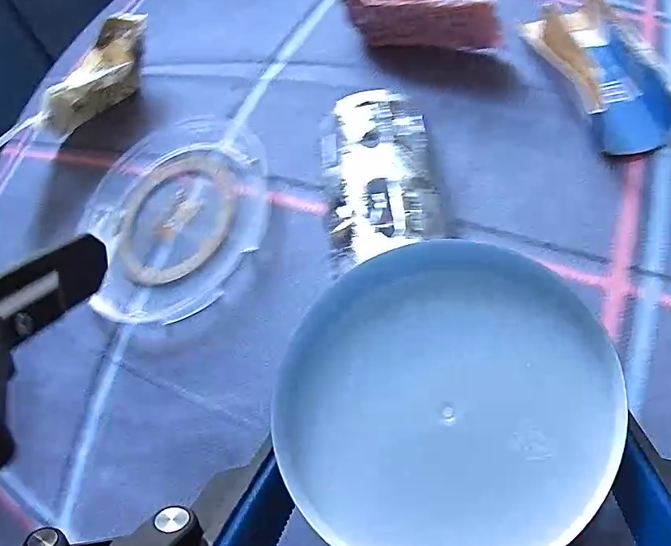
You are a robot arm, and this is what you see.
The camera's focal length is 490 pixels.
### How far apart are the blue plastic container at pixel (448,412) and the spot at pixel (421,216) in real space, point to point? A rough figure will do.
7 cm

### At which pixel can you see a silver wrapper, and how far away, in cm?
(380,176), 15 cm

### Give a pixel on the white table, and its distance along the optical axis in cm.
No white table in view

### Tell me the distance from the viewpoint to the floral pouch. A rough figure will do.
No floral pouch visible

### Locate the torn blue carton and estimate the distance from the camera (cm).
(624,84), 16 cm

